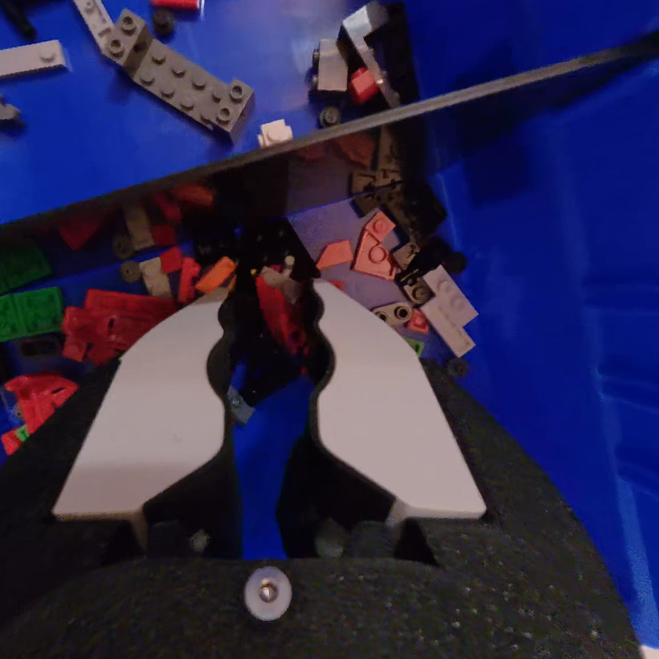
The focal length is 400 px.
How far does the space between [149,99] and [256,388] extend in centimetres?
10.8

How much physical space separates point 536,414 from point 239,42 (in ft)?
0.511

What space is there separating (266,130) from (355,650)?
5.26 inches

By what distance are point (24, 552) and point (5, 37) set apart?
6.40 inches

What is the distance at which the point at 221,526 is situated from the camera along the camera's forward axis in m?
0.147

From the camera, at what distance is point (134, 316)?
128mm

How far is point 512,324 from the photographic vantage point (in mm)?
134

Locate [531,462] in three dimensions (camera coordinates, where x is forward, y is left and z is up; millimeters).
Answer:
(76, -34, -23)

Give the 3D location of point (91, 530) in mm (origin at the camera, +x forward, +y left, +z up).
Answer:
(57, 37, -31)

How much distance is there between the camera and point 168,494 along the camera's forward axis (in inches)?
2.47

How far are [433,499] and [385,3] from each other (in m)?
0.150

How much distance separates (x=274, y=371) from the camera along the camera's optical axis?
0.470 feet

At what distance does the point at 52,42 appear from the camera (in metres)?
0.118

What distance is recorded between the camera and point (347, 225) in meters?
0.143

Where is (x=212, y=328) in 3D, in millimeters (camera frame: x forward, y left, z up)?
(100, 32, 0)

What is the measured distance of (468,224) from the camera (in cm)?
13.9

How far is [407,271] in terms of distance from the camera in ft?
0.478
